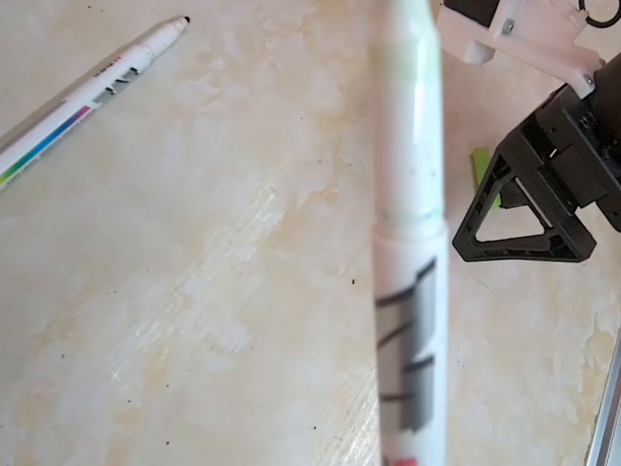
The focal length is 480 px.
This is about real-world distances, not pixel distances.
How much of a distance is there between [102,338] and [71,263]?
31 mm

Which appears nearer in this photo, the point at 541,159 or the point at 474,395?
the point at 541,159

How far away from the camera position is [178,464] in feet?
0.707

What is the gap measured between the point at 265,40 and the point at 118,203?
0.382 ft

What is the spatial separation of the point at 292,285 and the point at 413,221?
0.195m

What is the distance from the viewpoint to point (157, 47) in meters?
0.249

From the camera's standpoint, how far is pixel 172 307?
230 millimetres

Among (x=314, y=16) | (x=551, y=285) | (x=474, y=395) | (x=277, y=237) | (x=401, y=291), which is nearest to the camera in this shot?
(x=401, y=291)

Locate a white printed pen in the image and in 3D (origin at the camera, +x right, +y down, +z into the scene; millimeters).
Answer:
[409,254], at (13, 3, 61)

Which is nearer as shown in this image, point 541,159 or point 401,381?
point 401,381

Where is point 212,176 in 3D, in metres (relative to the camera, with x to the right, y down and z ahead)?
(-0.045, -0.026, 0.251)

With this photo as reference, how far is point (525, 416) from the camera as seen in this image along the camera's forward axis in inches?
11.21

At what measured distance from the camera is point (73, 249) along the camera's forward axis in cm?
22.2

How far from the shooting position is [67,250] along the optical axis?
0.221 meters

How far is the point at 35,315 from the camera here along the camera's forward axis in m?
0.212

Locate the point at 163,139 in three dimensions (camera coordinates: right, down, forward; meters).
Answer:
(-0.066, -0.042, 0.247)

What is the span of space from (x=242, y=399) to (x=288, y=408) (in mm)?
22

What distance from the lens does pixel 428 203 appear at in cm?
5.9
